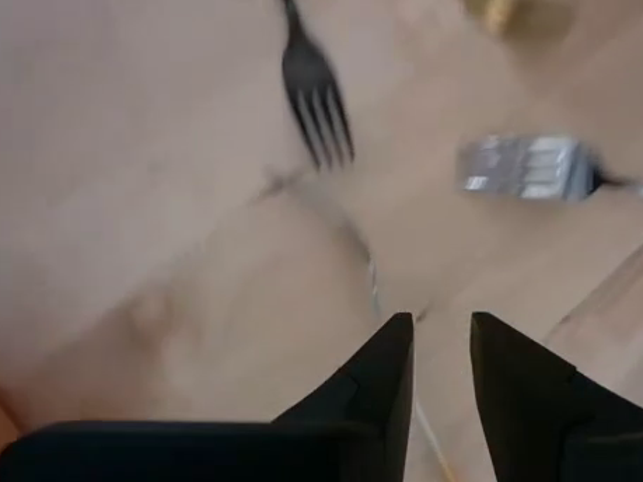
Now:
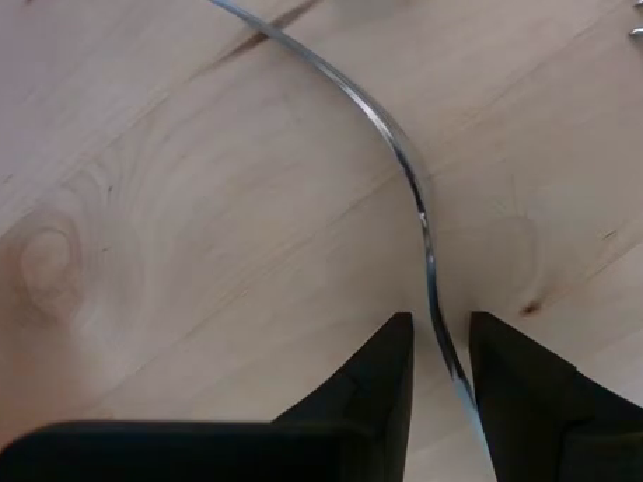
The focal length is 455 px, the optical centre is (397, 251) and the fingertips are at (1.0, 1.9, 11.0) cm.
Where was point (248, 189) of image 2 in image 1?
[272, 269]
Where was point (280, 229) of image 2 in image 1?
[290, 289]
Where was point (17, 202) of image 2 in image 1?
[136, 276]
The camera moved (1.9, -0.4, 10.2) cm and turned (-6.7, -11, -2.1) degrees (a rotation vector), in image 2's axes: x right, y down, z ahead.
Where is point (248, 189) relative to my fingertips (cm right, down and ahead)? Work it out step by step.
Match in image 1: (272, 269)
Lens distortion: small
Without the rotation = (272, 269) rotated by (6.7, 11, 2.1) degrees = (363, 213)
Disparity in x = 363 - 248 = 115 px
Pixels from centre = 363 - 397 = -34 px
Depth = (focal length · move right - pixels from centre · move ahead) / disparity = (455 · 1.9 - (-34) · 10.2) / 115 = (864.5 - (-346.8)) / 115 = 1211.3 / 115 = 10.5 cm
Right of the camera = (x - centre x) · depth / focal length = (248 - 397) · 10.5 / 455 = -3.4 cm
Down from the camera = (y - centre y) · depth / focal length = (189 - 251) · 10.5 / 455 = -1.4 cm
Offset = (right, down, depth) - fingertips = (-3.4, -1.4, 10.5) - (1.0, 1.9, 11.0) = (-4.4, -3.3, -0.5) cm
Between the fingers? no
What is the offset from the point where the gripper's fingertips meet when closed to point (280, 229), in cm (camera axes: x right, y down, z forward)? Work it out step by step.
Match in image 1: (290, 289)
Lens distortion: small
Without the rotation = (290, 289) rotated by (6.7, 11, 2.1) degrees = (379, 233)
Disparity in x = 379 - 280 = 99 px
Pixels from centre = 379 - 397 = -18 px
Depth = (focal length · move right - pixels from centre · move ahead) / disparity = (455 · 1.9 - (-18) · 10.2) / 99 = (864.5 - (-183.6)) / 99 = 1048.1 / 99 = 10.6 cm
Right of the camera = (x - centre x) · depth / focal length = (280 - 397) · 10.6 / 455 = -2.7 cm
Down from the camera = (y - centre y) · depth / focal length = (229 - 251) · 10.6 / 455 = -0.5 cm
Offset = (right, down, depth) - fingertips = (-2.7, -0.5, 10.6) - (1.0, 1.9, 11.0) = (-3.7, -2.4, -0.4) cm
Between the fingers? no
